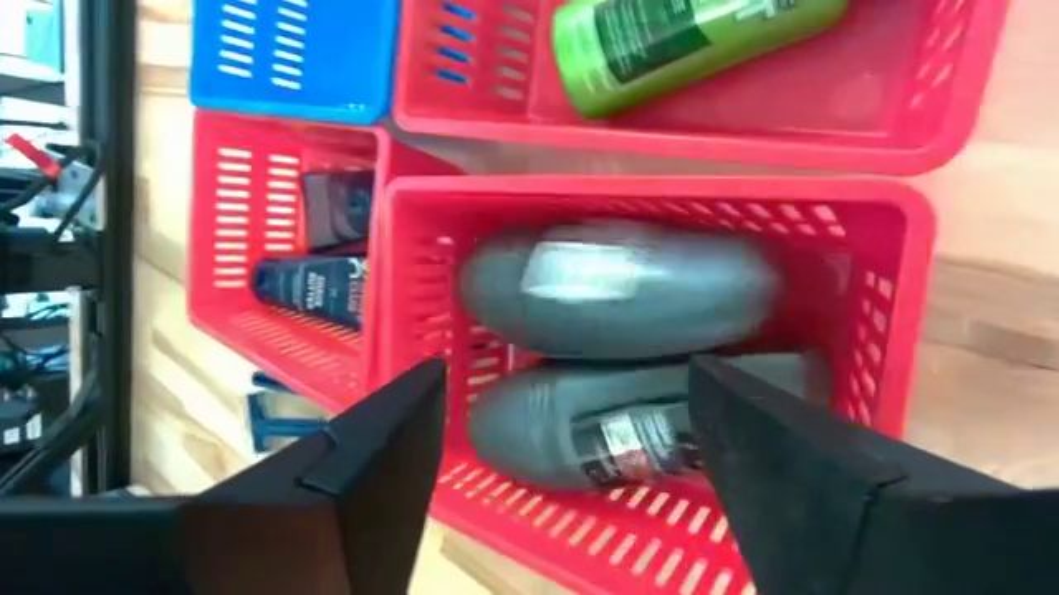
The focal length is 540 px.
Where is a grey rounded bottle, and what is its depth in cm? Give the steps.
Pixel: (604, 290)
Opposite edges: (460, 289), (778, 289)
Span in the image = 778 - 460 = 318 px
Real span ≈ 9.8 cm
Depth = focal length * real span / span in the image = 540 * 9.8 / 318 = 16.6 cm
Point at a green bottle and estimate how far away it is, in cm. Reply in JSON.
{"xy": [637, 47], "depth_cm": 15.5}
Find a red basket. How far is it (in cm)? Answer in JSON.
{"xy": [857, 101], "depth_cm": 14.6}
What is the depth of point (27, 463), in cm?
47.6
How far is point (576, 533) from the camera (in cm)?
16.6
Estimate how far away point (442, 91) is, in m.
0.183
